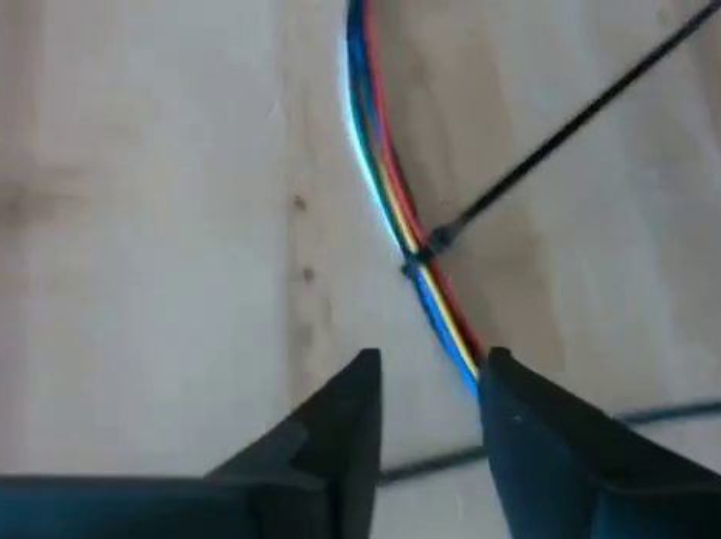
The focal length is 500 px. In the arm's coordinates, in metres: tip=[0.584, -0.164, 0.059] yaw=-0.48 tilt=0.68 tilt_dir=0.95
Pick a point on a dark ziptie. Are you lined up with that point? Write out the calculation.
Dark ziptie: pixel (427, 247)
Going straight down, the gripper lands at: (393, 396)
Error right in the picture ≈ 0.012 m
Error up in the picture ≈ 0.049 m
Picture right, in the arm's axes = (cos(yaw), sin(yaw)) = (cos(-0.48), sin(-0.48)) = (0.887, -0.462)
Picture up, in the arm's axes = (-sin(yaw), cos(yaw)) = (0.462, 0.887)
Move = error right × picture right + error up × picture up = 0.012 × (0.887, -0.462) + 0.049 × (0.462, 0.887) = (0.033, 0.038) m
New position = tip + move = (0.584, -0.164) + (0.033, 0.038) = (0.617, -0.126) m
Length of the move = √(0.033² + 0.038²) = 0.050 m
Lined up (within 0.02 m)? 0.050 ≥ 0.02, so no
